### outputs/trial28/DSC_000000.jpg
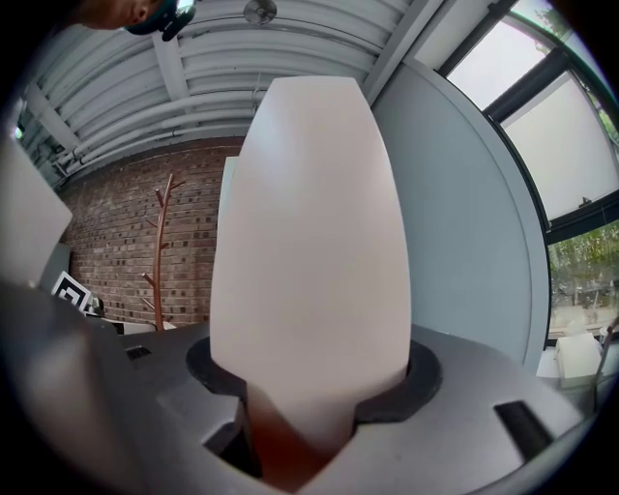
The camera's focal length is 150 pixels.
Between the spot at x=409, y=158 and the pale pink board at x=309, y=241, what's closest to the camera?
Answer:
pale pink board at x=309, y=241
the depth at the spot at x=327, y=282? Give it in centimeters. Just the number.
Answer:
6.3
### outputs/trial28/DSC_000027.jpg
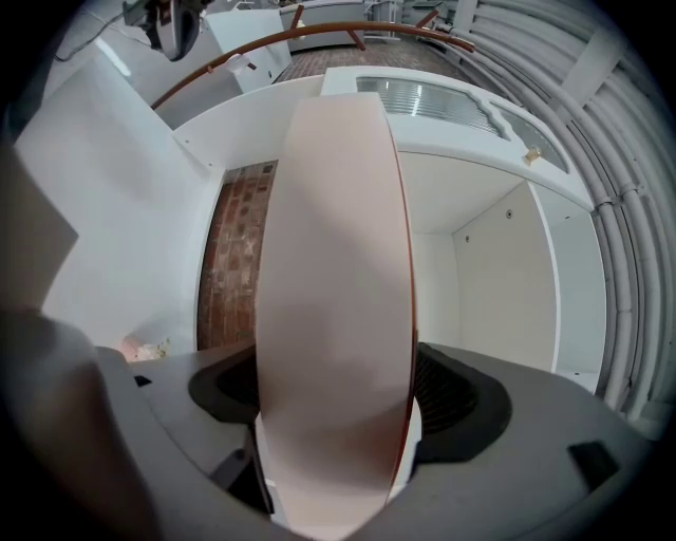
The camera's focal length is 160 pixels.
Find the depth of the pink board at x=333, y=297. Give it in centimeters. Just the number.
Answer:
7.4
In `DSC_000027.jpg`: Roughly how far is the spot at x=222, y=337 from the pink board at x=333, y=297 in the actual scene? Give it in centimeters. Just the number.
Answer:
58.8
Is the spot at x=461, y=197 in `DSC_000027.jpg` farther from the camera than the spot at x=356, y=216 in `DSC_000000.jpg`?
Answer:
Yes.
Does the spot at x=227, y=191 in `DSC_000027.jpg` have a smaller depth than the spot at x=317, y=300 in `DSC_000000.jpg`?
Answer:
No.
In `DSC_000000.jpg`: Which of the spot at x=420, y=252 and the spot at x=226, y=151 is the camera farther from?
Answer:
spot at x=226, y=151
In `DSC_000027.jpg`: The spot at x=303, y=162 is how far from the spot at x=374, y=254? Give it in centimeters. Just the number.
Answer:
7.0
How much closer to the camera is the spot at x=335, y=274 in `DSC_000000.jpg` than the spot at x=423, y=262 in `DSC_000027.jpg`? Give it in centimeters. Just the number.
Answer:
30.5
